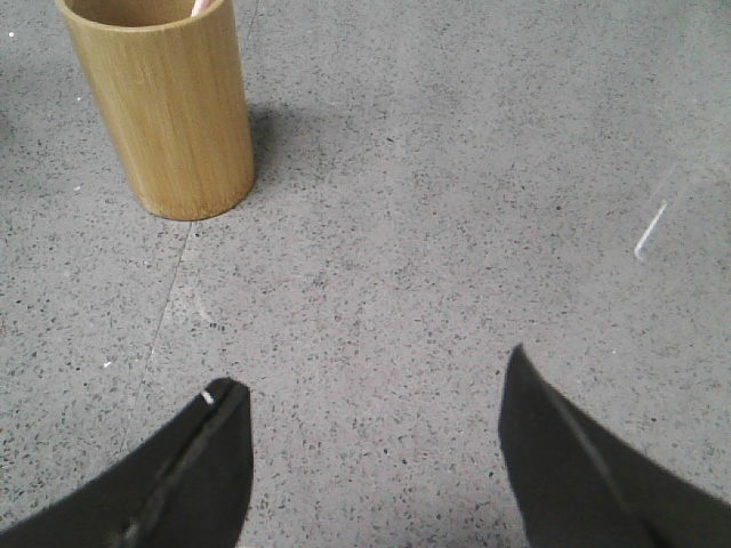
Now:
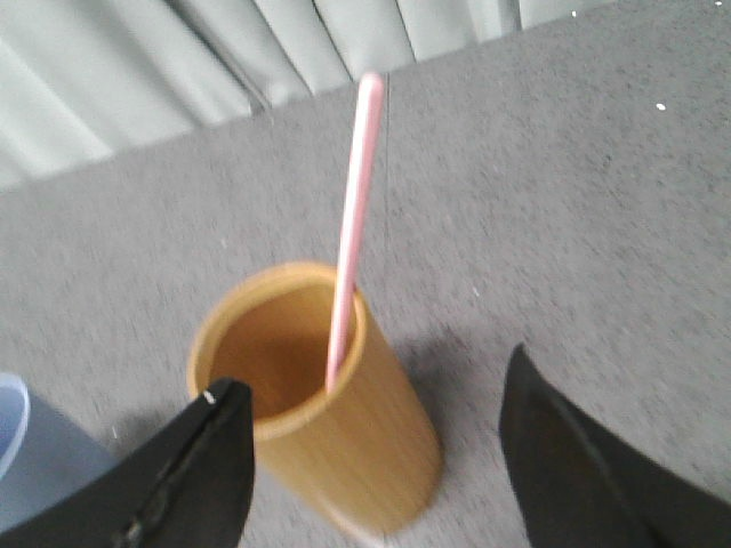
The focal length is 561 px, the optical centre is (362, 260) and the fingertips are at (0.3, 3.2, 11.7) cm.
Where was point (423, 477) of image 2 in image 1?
[235, 175]
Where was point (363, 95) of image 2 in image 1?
out of view
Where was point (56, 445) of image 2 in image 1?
out of view
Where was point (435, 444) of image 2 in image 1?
[251, 162]
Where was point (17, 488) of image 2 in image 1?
out of view
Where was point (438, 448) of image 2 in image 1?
[252, 167]
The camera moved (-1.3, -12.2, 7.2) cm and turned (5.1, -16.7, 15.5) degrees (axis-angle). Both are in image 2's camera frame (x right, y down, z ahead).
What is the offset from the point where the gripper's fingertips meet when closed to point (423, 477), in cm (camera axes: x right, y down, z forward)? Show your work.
Same point in image 1: (235, 175)
Lens distortion: small
Corrected for the turn = (235, 175) rotated by (-5.1, 16.7, -15.5) degrees = (388, 241)
Shift in y = 241 - 477 = -236 px
Pixels from centre = 241 - 260 = -19 px
Depth = (focal length × move down - pixels from centre × move ahead) / shift = (561 × (-12.2) - (-19) × 7.2) / (-236) = (-6844.2 - (-136.8)) / (-236) = -6707.4 / (-236) = 28.4 cm
Right of the camera = (x - centre x) × depth / focal length = (423 - 362) × 28.4 / 561 = 3.1 cm
Down from the camera = (y - centre y) × depth / focal length = (477 - 260) × 28.4 / 561 = 11.0 cm
From the fingertips = (right, down, depth) - fingertips = (3.1, 11.0, 28.4) - (0.3, 3.2, 11.7) = (2.8, 7.8, 16.7) cm
Would the fingertips close on that exact spot? no
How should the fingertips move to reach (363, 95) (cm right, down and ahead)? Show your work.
Same point in image 1: out of view, so can't triangulate
Estimated depth ≈ 18.3 cm
Right of the camera = (x - centre x) × depth / focal length = (363 - 362) × 18.3 / 561 = 0.0 cm
Down from the camera = (y - centre y) × depth / focal length = (95 - 260) × 18.3 / 561 = -5.4 cm
From the fingertips = (right, down, depth) - fingertips = (0.0, -5.4, 18.3) - (0.3, 3.2, 11.7) = (-0.3, -8.6, 6.6) cm
Would the fingertips close on that exact spot? no
